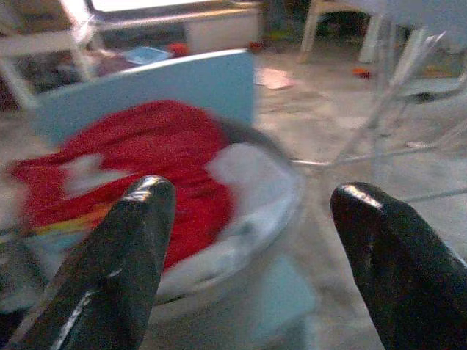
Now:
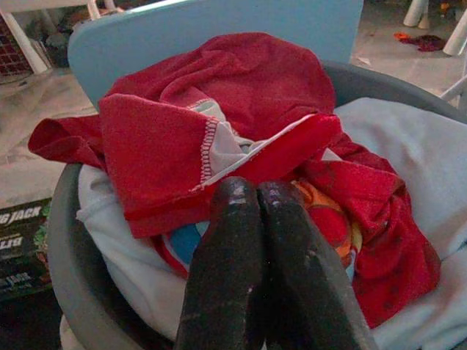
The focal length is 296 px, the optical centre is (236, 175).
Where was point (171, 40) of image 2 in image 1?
[108, 102]
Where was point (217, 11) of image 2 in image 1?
[142, 81]
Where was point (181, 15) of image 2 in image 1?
[115, 85]
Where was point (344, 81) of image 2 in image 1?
[229, 130]
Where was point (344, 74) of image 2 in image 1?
[229, 125]
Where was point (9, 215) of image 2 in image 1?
out of view
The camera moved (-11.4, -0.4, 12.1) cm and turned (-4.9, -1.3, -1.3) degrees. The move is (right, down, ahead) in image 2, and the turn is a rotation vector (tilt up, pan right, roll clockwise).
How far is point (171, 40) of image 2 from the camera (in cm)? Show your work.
In image 1: (108, 102)
Lens distortion: small
Corrected for the turn = (108, 102) rotated by (4.9, 1.3, 1.3) degrees = (115, 72)
Disparity in x = 115 - 171 = -56 px
Pixels from centre = 115 - 236 = -121 px
Depth = (focal length × move right - pixels from centre × move ahead) / disparity = (296 × (-11.4) - (-121) × 12.1) / (-56) = (-3374.4 - (-1464.1)) / (-56) = -1910.3 / (-56) = 34.1 cm
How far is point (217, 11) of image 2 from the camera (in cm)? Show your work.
In image 1: (142, 81)
Lens distortion: small
Corrected for the turn = (142, 81) rotated by (4.9, 1.3, 1.3) degrees = (149, 51)
Disparity in x = 149 - 217 = -68 px
Pixels from centre = 149 - 236 = -87 px
Depth = (focal length × move right - pixels from centre × move ahead) / disparity = (296 × (-11.4) - (-87) × 12.1) / (-68) = (-3374.4 - (-1052.7)) / (-68) = -2321.7 / (-68) = 34.1 cm
